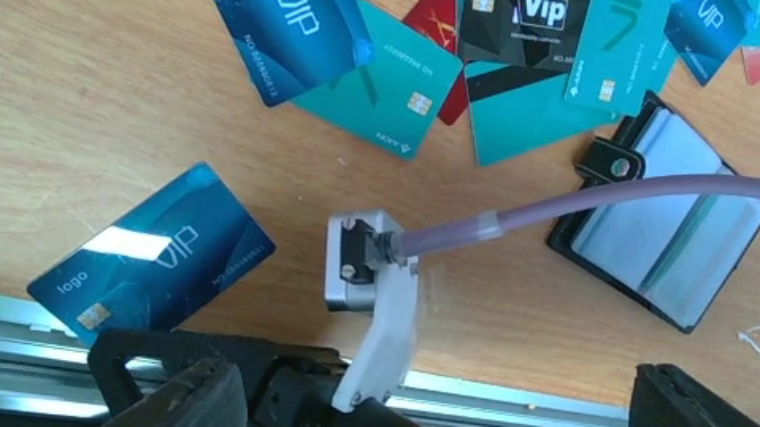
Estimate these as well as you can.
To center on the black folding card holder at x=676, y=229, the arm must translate right.
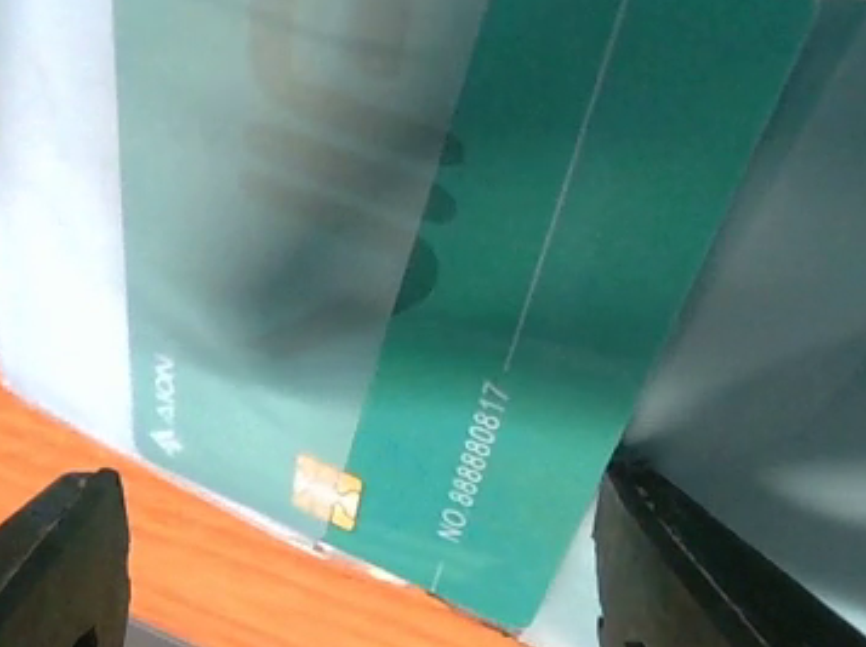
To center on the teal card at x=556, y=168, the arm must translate right.
